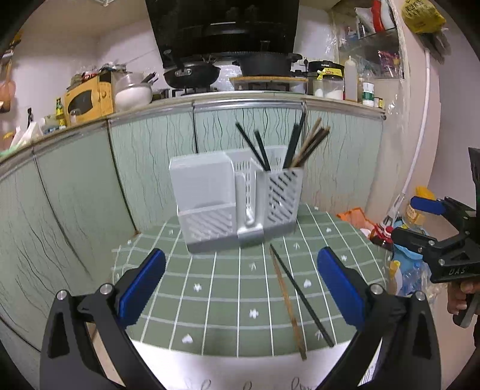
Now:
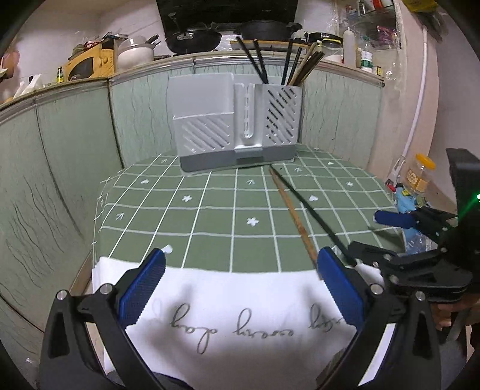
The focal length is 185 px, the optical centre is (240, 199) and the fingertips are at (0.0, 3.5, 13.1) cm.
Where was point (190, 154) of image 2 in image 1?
[196, 241]
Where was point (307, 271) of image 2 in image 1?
[294, 353]
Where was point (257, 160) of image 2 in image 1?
[259, 240]
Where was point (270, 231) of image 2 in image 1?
[268, 322]
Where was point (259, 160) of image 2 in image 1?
[260, 239]
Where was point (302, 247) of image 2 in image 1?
[292, 337]
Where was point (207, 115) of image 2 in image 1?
[210, 209]
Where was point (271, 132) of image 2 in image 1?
[272, 214]
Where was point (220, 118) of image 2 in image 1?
[223, 210]
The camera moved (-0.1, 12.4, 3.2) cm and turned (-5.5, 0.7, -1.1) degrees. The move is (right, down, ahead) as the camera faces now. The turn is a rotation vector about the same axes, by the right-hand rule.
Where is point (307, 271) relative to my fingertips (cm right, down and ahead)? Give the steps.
In image 1: (294, 353)
Lens distortion: too large to triangulate
Estimated depth ≈ 16.8 cm
Right of the camera ≈ 6.8 cm
Down from the camera ≈ 7.2 cm
From the fingertips = (right, down, depth) - fingertips = (6.8, 7.2, 16.8) - (0.0, 3.5, 13.1) = (6.8, 3.7, 3.7) cm
Is that point where the fingertips would close? no
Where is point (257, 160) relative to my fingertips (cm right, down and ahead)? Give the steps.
In image 1: (259, 240)
Lens distortion: small
Corrected for the turn = (259, 240) rotated by (5.5, -0.7, 1.1) degrees = (256, 222)
Parallax in y = 222 - 160 = 62 px
Pixels from centre = 222 - 199 = 23 px
Depth = (focal length × move down - pixels from centre × move ahead) / parallax = (185 × 12.4 - 23 × 3.2) / 62 = (2294 - 73.6) / 62 = 2220.4 / 62 = 35.8 cm
Right of the camera ≈ 3.4 cm
Down from the camera ≈ -7.7 cm
From the fingertips = (right, down, depth) - fingertips = (3.4, -7.7, 35.8) - (0.0, 3.5, 13.1) = (3.4, -11.2, 22.7) cm
Is that point where the fingertips would close? no
